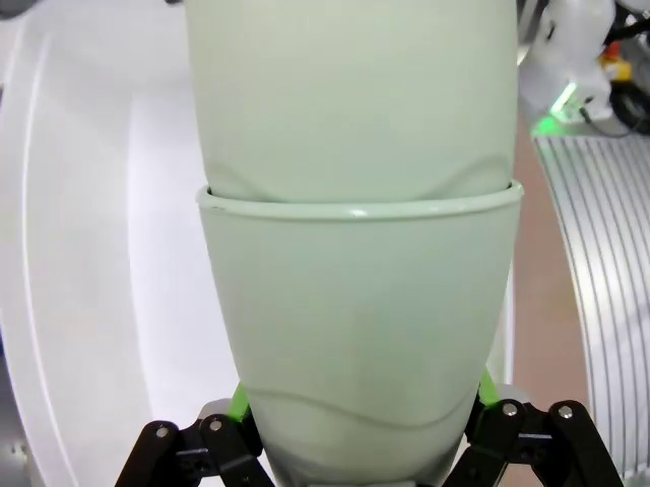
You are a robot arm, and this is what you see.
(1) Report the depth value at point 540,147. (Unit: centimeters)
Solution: 54.4 centimeters
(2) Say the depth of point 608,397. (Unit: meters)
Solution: 0.407 meters
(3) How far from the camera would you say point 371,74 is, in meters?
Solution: 0.052 meters
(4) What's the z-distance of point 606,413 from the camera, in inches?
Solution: 15.7 inches
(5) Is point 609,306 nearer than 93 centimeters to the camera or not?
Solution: Yes
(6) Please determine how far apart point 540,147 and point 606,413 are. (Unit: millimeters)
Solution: 447 millimeters
